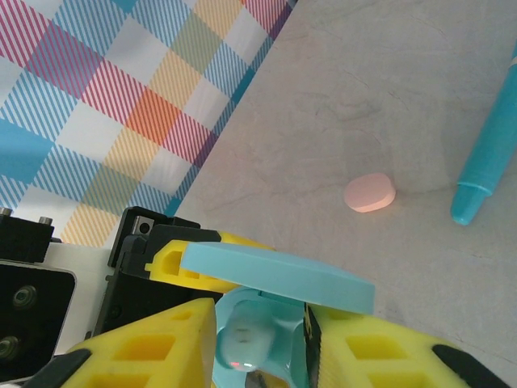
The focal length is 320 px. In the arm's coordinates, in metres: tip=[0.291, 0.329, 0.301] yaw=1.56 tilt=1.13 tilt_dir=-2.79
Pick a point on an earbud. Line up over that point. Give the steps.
Earbud: pixel (246, 339)
Going straight down, the gripper lands at: (283, 320)
Error right in the image ≈ -0.012 m
Error up in the image ≈ -0.005 m
Image right, in the arm's axes = (cos(yaw), sin(yaw)) = (cos(1.56), sin(1.56)) = (0.011, 1.000)
Image up, in the arm's axes = (-sin(yaw), cos(yaw)) = (-1.000, 0.011)
Move = error right × image right + error up × image up = -0.012 × (0.011, 1.000) + (-0.005) × (-1.000, 0.011) = (0.005, -0.012) m
New position = tip + move = (0.291, 0.329) + (0.005, -0.012) = (0.296, 0.317) m
Length of the move = √(0.005² + (-0.012)²) = 0.013 m
Lined up already (within 0.02 m)? 0.013 < 0.02, so yes
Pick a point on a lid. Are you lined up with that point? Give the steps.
Lid: pixel (275, 276)
Going straight down, the gripper lands at: (283, 320)
Error right in the image ≈ 0.016 m (measured in the arm's xy plane; from this camera angle, the point appears left of the landing spot)
Error up in the image ≈ 0.004 m
Image right, in the arm's axes = (cos(yaw), sin(yaw)) = (cos(1.56), sin(1.56)) = (0.011, 1.000)
Image up, in the arm's axes = (-sin(yaw), cos(yaw)) = (-1.000, 0.011)
Move = error right × image right + error up × image up = 0.016 × (0.011, 1.000) + 0.004 × (-1.000, 0.011) = (-0.004, 0.016) m
New position = tip + move = (0.291, 0.329) + (-0.004, 0.016) = (0.287, 0.345) m
Length of the move = √((-0.004)² + 0.016²) = 0.016 m
Lined up (within 0.02 m)? 0.016 < 0.02, so yes
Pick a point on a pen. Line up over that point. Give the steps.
Pen: pixel (489, 153)
Going straight down, the gripper lands at: (283, 320)
Error right in the image ≈ 0.089 m
Error up in the image ≈ 0.172 m
Image right, in the arm's axes = (cos(yaw), sin(yaw)) = (cos(1.56), sin(1.56)) = (0.011, 1.000)
Image up, in the arm's axes = (-sin(yaw), cos(yaw)) = (-1.000, 0.011)
Move = error right × image right + error up × image up = 0.089 × (0.011, 1.000) + 0.172 × (-1.000, 0.011) = (-0.171, 0.091) m
New position = tip + move = (0.291, 0.329) + (-0.171, 0.091) = (0.120, 0.420) m
Length of the move = √((-0.171)² + 0.091²) = 0.194 m
Lined up already (within 0.02 m)? 0.194 ≥ 0.02, so no
